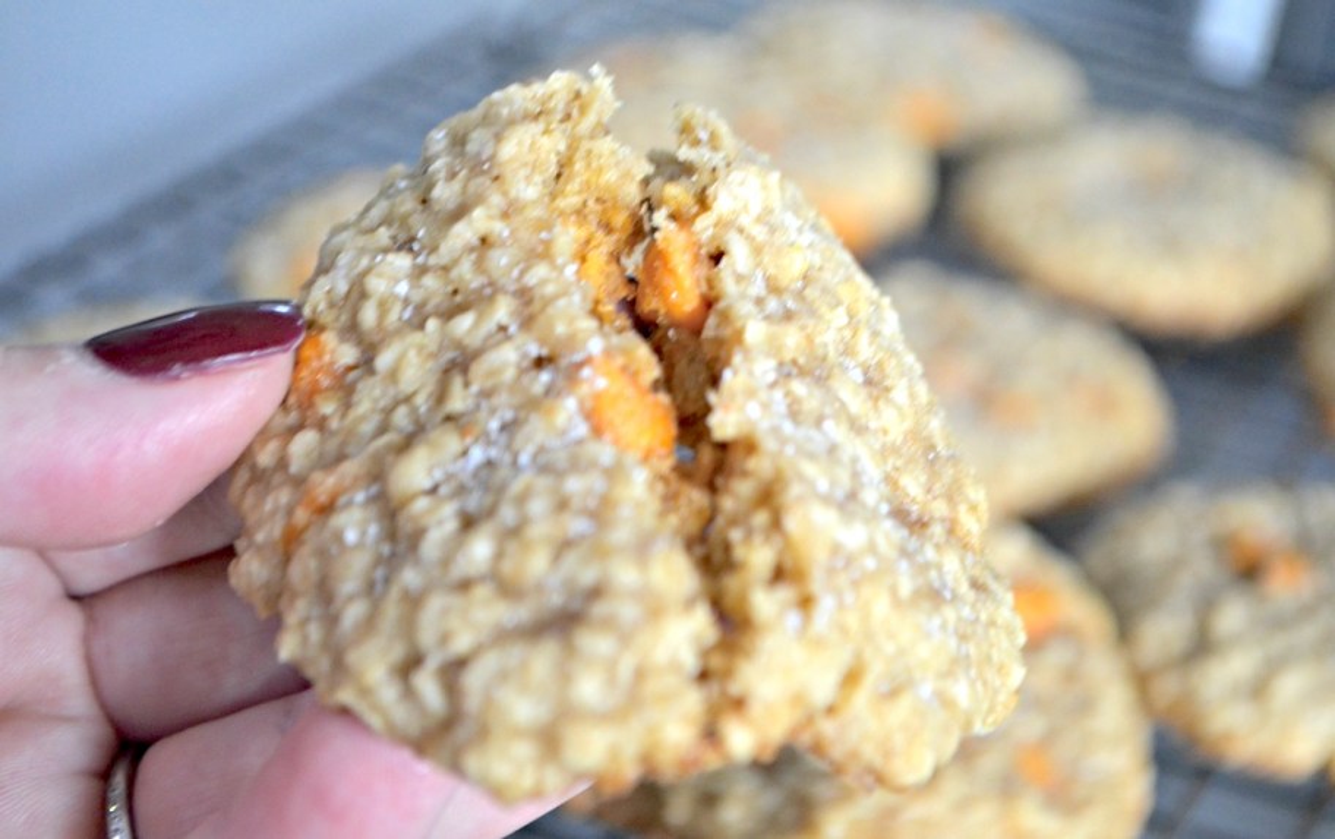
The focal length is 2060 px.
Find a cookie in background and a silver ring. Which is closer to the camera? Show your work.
Cookie in background: pixel (1032, 388), depth ≈ 29.2 cm
Silver ring: pixel (120, 794), depth ≈ 18.7 cm
Compare the depths: 18.7 < 29.2
Closer: silver ring
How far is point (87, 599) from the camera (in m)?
0.20
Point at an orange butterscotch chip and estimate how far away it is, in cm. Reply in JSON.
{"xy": [672, 280], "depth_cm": 16.5}
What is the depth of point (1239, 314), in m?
0.32
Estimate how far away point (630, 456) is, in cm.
15.6
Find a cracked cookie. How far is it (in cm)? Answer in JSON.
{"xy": [618, 472], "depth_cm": 15.3}
